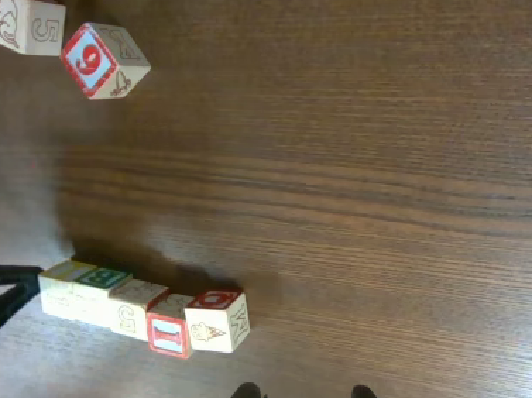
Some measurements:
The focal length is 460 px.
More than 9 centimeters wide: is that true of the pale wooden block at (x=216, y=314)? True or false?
False
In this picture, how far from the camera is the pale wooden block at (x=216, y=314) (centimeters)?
28.3 centimeters
